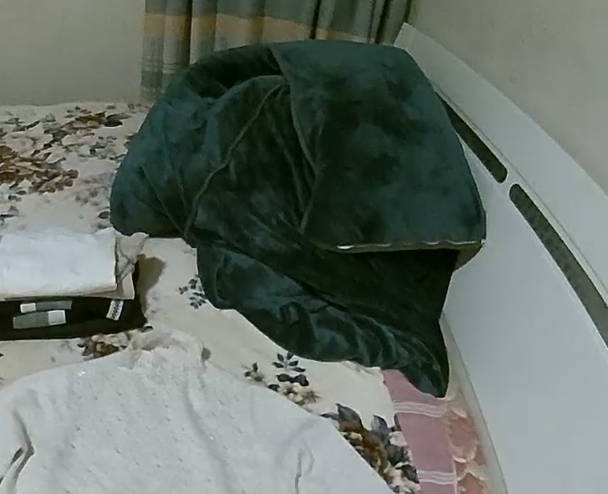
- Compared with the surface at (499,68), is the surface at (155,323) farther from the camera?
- no
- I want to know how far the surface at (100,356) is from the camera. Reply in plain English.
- About 78.2cm from the camera.
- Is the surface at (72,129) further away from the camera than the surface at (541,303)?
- yes
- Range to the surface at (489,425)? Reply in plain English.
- 83.4cm.
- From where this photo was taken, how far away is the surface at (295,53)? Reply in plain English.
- That's 116.5cm.
